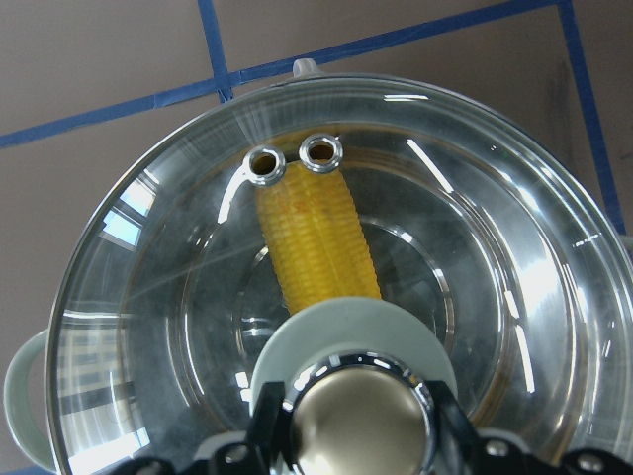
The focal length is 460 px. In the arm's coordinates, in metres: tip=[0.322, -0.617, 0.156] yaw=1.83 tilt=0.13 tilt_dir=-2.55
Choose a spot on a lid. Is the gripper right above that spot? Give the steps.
Lid: at (482, 237)
Going straight down, the gripper lands at: (353, 406)
Gap right in the picture: about 0.069 m
Gap up in the picture: about 0.060 m
Picture right, in the arm's axes = (cos(yaw), sin(yaw)) = (cos(1.83), sin(1.83)) = (-0.256, 0.967)
Picture up, in the arm's axes = (-sin(yaw), cos(yaw)) = (-0.967, -0.256)
Move = gap right * picture right + gap up * picture up = 0.069 * (-0.256, 0.967) + 0.060 * (-0.967, -0.256) = (-0.076, 0.051) m
Goal = tip + move = (0.322, -0.617) + (-0.076, 0.051) = (0.246, -0.566) m
Length of the move = sqrt((-0.076)^2 + 0.051^2) = 0.092 m
Lined up (within 0.02 m)? 0.092 >= 0.02, so no
